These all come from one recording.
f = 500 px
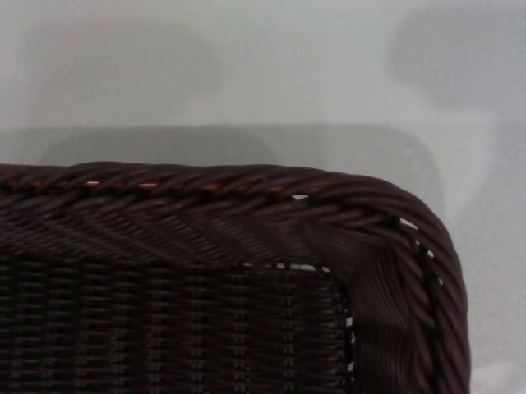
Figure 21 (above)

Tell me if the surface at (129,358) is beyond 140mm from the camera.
yes

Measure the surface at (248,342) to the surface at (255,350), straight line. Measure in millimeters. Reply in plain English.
Roughly 6mm.

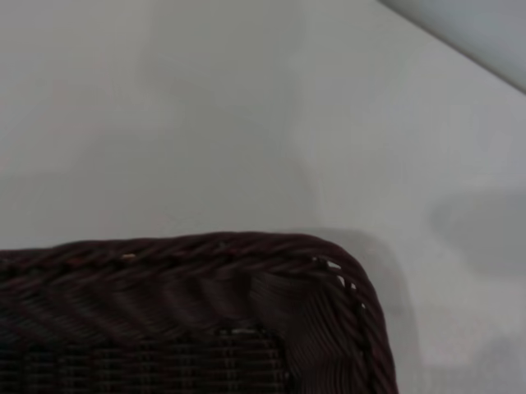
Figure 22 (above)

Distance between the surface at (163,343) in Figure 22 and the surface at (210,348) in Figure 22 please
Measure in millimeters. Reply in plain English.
Looks like 30mm.

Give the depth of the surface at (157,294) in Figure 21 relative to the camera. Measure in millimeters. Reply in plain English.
Roughly 262mm from the viewpoint.

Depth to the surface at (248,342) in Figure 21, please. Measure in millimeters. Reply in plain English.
Estimated at 259mm.

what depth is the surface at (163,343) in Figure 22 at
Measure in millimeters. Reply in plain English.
Roughly 327mm from the viewpoint.

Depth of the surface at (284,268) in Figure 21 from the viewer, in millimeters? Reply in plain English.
It's 264mm away.

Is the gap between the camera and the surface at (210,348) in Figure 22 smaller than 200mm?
no

